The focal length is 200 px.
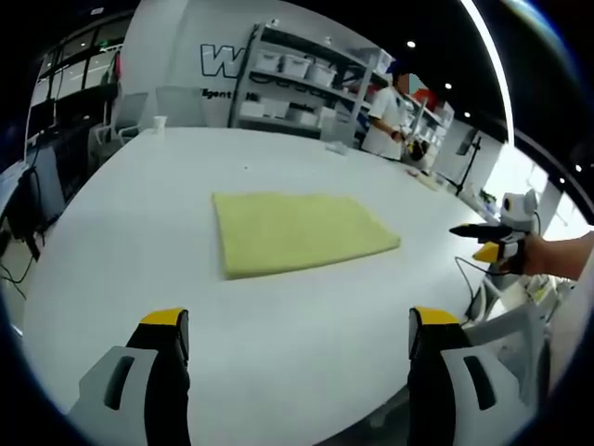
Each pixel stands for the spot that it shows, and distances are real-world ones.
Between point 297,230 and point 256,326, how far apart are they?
190 mm

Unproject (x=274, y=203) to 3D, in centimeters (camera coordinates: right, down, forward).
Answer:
(-5.5, -4.1, 40.7)

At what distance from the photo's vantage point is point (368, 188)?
0.687 m

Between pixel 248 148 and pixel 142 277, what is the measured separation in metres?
0.628

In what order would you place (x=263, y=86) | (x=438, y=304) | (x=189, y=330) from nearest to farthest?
(x=189, y=330) < (x=438, y=304) < (x=263, y=86)

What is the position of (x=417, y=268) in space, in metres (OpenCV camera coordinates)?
(0.248, 0.098, 0.360)

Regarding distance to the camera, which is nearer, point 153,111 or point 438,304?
point 438,304

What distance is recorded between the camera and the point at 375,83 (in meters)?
2.433

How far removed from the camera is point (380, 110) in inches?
52.14

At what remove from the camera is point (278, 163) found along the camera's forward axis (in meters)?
0.631

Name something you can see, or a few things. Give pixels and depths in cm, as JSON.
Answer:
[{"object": "white table", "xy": [140, 214], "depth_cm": 27.0}, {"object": "flat yellow folded cloth", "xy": [299, 232], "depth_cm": 34.8}]

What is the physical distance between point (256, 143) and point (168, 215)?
0.598 meters

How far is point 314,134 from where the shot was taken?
8.119ft

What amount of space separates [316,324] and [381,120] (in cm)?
166.7

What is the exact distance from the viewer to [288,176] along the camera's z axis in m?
0.562

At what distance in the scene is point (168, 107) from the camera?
78.5 centimetres

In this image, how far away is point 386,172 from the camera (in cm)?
103.8

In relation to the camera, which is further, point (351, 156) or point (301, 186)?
point (351, 156)
